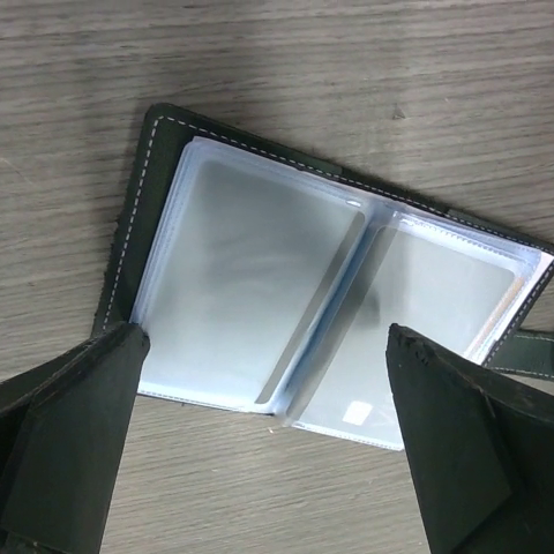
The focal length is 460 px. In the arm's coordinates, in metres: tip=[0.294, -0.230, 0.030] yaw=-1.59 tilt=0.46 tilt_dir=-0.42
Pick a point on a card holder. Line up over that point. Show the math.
Card holder: pixel (266, 264)
Where the gripper would land: (259, 322)
Offset right in the picture ≈ 0.003 m
Offset up in the picture ≈ 0.022 m
Picture right, in the arm's axes = (cos(yaw), sin(yaw)) = (cos(-1.59), sin(-1.59)) = (-0.019, -1.000)
Picture up, in the arm's axes = (-sin(yaw), cos(yaw)) = (1.000, -0.019)
Move = offset right × picture right + offset up × picture up = 0.003 × (-0.019, -1.000) + 0.022 × (1.000, -0.019) = (0.022, -0.003) m
Target = tip + move = (0.294, -0.230) + (0.022, -0.003) = (0.316, -0.233) m
Length of the move = √(0.022² + (-0.003)²) = 0.022 m
Lined up to begin with (within 0.02 m)? 0.022 ≥ 0.02, so no
